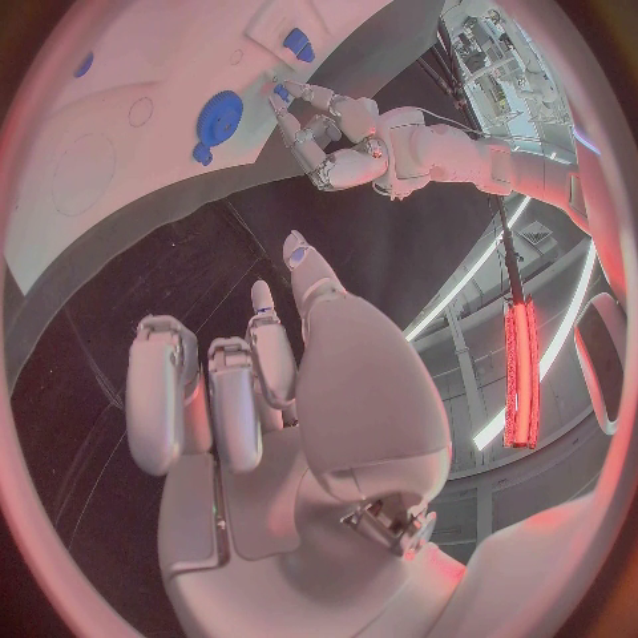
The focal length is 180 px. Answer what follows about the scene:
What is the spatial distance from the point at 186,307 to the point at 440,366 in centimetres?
300.4

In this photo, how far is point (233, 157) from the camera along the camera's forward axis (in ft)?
0.799

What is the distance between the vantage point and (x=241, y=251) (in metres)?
0.859

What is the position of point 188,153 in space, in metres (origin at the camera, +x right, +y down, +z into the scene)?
(-0.155, -0.164, 0.155)

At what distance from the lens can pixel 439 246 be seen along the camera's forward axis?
2.806 feet

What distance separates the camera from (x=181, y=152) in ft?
0.472

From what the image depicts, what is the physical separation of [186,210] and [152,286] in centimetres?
45.4

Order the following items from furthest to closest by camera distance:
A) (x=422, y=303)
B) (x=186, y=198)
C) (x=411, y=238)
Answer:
(x=422, y=303) → (x=411, y=238) → (x=186, y=198)

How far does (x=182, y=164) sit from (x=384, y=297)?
1.160m

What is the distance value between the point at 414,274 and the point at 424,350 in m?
2.154

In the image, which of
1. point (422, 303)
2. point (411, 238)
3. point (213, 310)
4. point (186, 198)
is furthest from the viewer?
point (422, 303)

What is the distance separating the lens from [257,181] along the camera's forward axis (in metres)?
0.393

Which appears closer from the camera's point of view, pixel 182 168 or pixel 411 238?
pixel 182 168

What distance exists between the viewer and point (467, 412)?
1.720 m

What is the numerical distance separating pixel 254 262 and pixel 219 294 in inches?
10.16

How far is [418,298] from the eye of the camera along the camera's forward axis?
43.10 inches

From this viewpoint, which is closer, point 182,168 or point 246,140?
point 182,168

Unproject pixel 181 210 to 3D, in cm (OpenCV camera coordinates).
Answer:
(-21.4, -14.1, 22.6)

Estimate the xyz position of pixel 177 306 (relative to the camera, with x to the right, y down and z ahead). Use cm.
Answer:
(-52.9, -3.7, 58.6)

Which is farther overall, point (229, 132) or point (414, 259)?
point (414, 259)

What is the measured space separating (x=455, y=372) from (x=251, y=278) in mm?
2831

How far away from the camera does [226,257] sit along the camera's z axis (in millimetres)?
803

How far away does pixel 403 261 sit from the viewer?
0.959m
